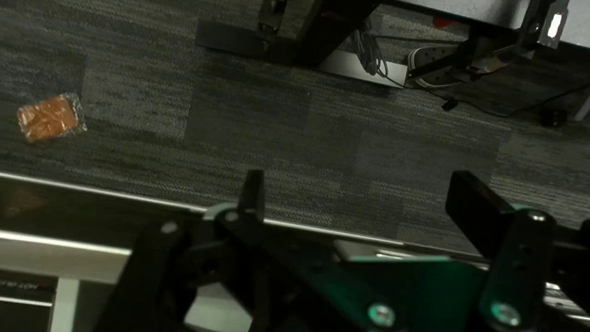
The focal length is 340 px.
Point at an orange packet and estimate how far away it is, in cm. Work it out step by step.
Pixel: (49, 117)
Edges: (19, 126), (81, 110)
Span in the image = √((81 - 19)² + (126 - 110)²) = 64 px
Physical span ≈ 20.3 cm
Depth = focal length × physical span / span in the image = 340 × 20.3 / 64 = 107.8 cm
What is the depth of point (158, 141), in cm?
115.0
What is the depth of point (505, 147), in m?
1.283
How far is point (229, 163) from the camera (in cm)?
117.7
